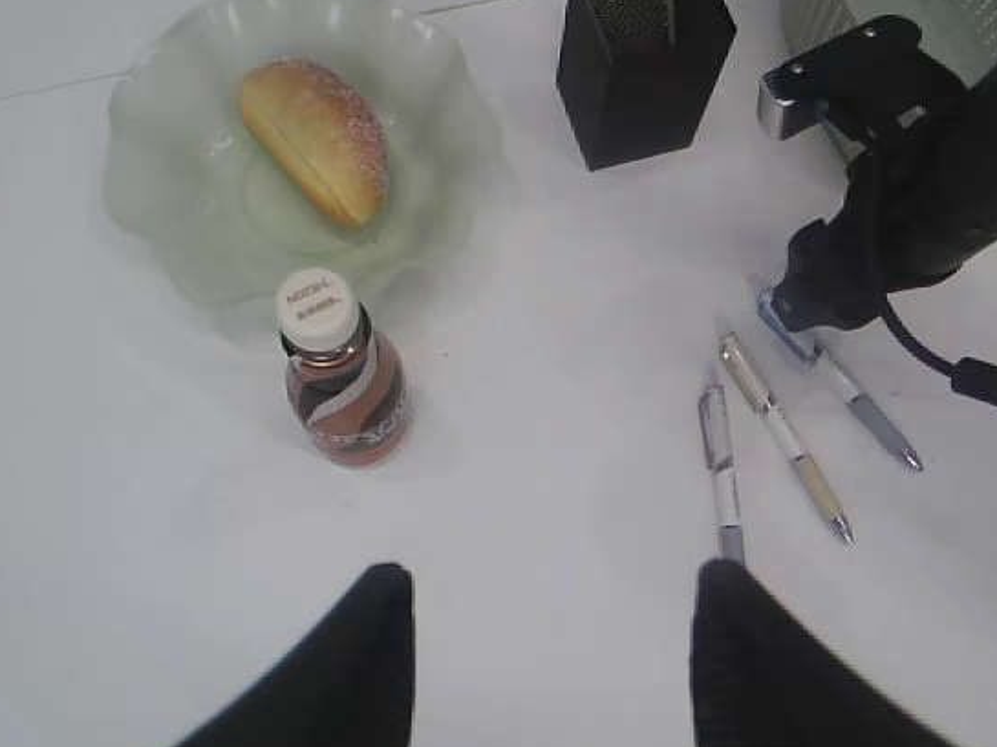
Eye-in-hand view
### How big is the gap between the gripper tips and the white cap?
26.4 centimeters

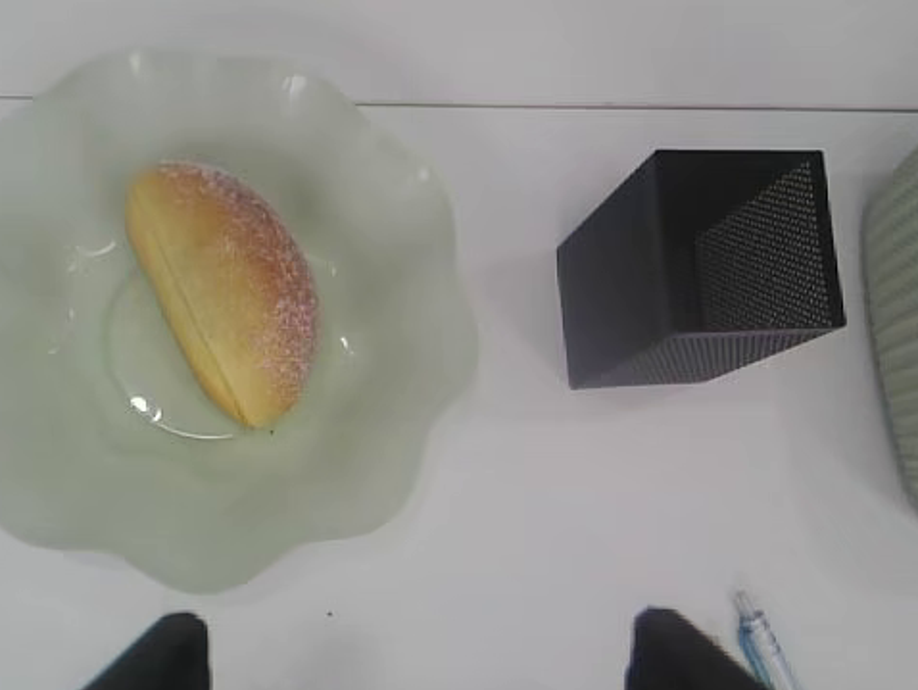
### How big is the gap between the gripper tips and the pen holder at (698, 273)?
38.5 centimeters

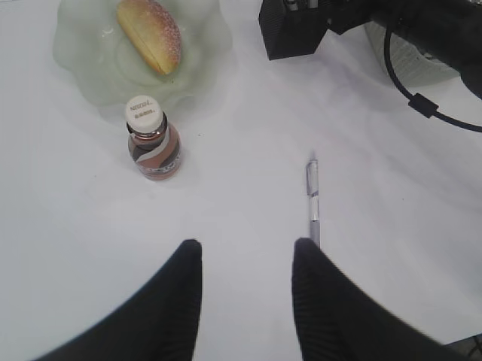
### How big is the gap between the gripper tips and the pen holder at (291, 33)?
42.6 centimeters

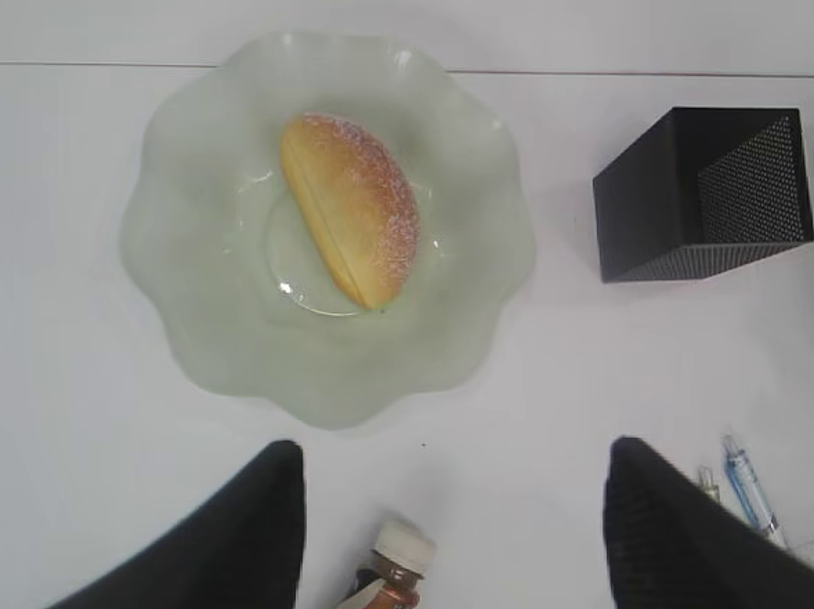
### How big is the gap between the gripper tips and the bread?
26.4 centimeters

